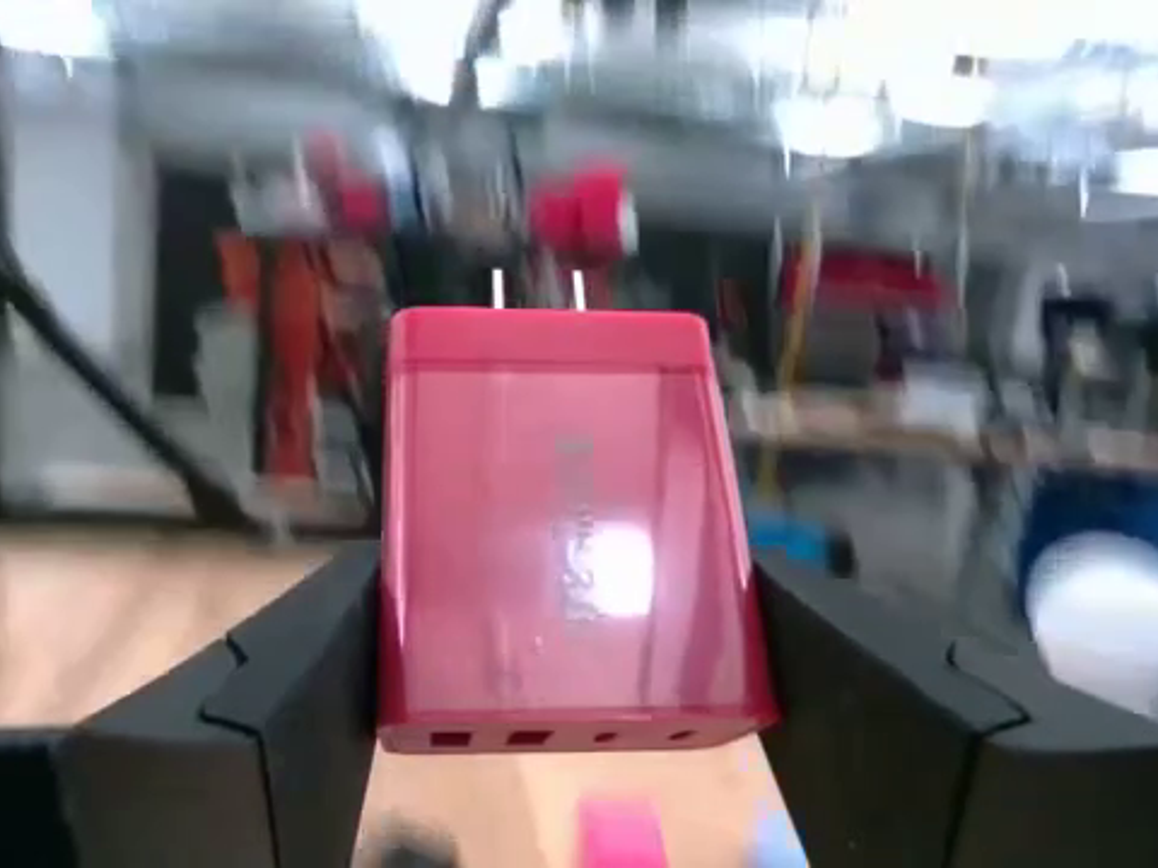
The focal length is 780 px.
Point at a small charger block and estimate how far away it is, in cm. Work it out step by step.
Location: (570, 625)
Endpoints: (384, 530), (741, 530)
Size in pixels = 741 - 384 = 357 px
Actual size: about 4.2 cm
Depth = focal length * actual size / size in pixels = 780 * 4.2 / 357 = 9.2 cm
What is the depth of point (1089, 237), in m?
2.728
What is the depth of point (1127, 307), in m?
2.716
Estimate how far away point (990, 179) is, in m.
2.760
